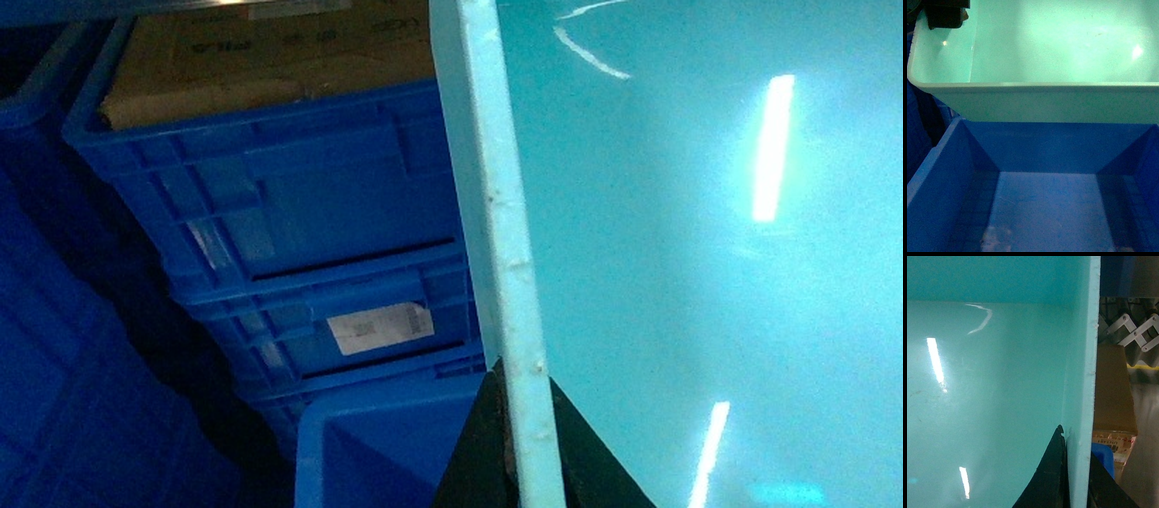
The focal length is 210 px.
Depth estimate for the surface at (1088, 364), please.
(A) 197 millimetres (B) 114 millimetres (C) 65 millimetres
C

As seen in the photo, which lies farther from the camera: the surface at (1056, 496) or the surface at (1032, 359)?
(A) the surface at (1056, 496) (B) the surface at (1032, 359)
B

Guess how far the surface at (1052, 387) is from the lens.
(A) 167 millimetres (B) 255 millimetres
A

